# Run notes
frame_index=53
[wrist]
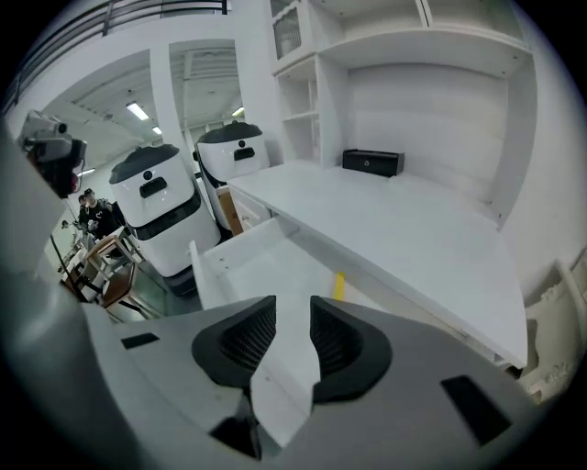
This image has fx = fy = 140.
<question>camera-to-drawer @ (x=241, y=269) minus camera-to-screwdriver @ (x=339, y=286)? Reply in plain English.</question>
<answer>Roughly 68 millimeters farther from the camera.</answer>
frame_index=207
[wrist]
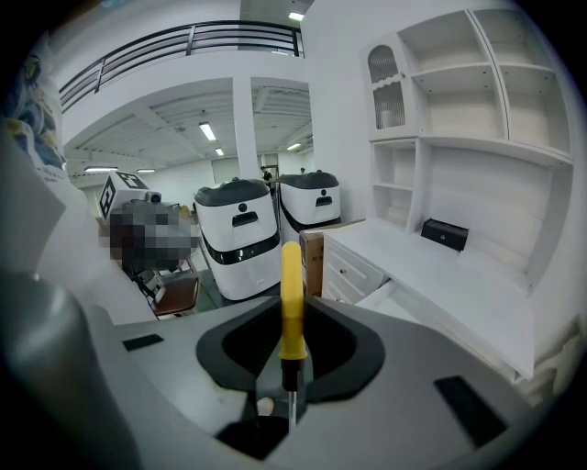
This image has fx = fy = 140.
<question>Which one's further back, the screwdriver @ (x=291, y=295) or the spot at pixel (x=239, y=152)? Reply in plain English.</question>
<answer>The spot at pixel (x=239, y=152) is further away.</answer>
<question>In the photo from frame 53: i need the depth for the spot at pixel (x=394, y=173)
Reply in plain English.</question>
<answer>Close to 421 millimeters.</answer>
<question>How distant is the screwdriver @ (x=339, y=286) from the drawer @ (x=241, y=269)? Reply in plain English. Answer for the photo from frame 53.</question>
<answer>It comes to 240 millimeters.</answer>
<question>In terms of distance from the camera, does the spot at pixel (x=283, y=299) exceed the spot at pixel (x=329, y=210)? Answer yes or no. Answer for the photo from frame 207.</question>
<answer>No.</answer>
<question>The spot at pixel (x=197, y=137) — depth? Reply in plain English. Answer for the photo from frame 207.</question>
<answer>Roughly 2777 millimeters.</answer>
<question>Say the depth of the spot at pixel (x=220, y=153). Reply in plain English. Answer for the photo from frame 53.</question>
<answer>The depth is 801 millimeters.</answer>
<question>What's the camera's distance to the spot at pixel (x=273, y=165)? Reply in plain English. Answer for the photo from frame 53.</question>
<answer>About 1260 millimeters from the camera.</answer>
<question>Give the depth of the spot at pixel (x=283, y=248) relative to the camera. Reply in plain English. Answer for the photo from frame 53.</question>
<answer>Looks like 383 millimeters.</answer>
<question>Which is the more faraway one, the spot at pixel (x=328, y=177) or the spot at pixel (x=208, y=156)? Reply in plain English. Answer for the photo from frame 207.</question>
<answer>Probably the spot at pixel (x=208, y=156).</answer>
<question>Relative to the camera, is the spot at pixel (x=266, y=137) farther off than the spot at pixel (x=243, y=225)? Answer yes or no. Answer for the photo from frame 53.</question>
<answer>Yes.</answer>
